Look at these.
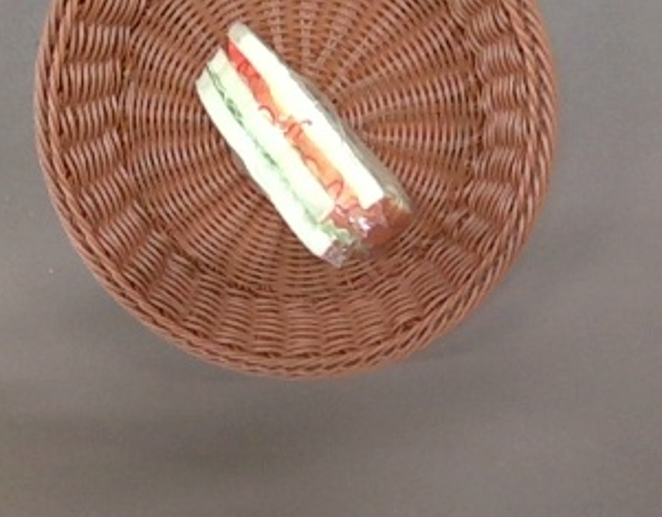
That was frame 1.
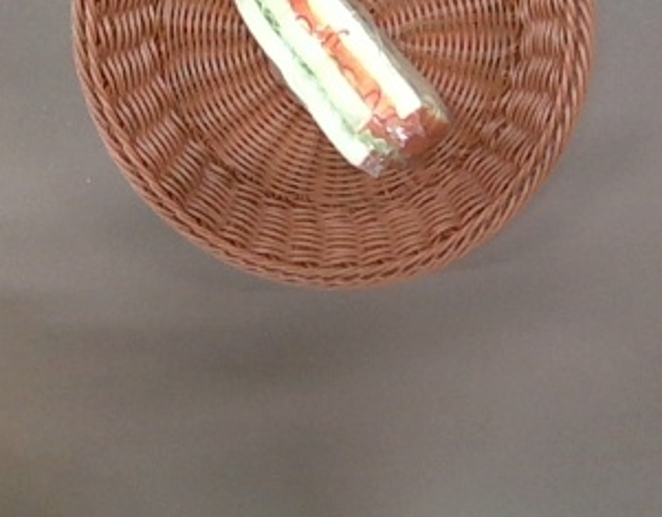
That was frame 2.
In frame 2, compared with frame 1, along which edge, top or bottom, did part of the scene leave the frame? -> top
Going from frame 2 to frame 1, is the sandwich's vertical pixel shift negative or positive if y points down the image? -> positive
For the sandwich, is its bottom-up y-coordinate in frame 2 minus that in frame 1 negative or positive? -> positive
